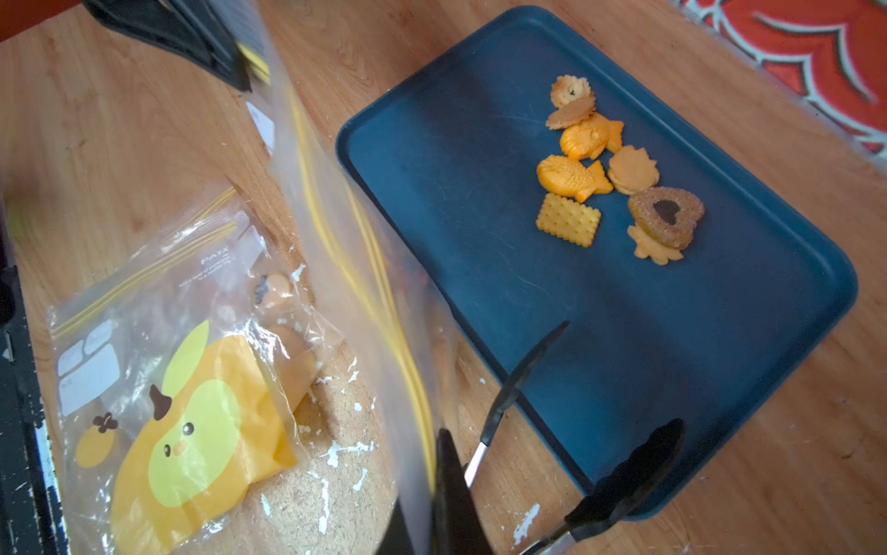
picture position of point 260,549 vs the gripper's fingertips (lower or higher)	lower
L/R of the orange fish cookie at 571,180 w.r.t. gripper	right
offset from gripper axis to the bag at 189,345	left: 0.179 meters; down: 0.058 meters
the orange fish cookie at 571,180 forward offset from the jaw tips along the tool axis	0.205 meters
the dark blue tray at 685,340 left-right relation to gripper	right
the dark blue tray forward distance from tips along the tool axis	0.131 meters
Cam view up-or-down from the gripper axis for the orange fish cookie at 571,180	up
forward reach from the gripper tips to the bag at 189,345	0.115 meters
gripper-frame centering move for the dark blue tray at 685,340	right: 0.193 meters; down: 0.064 meters
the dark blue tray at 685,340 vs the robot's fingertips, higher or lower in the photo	higher
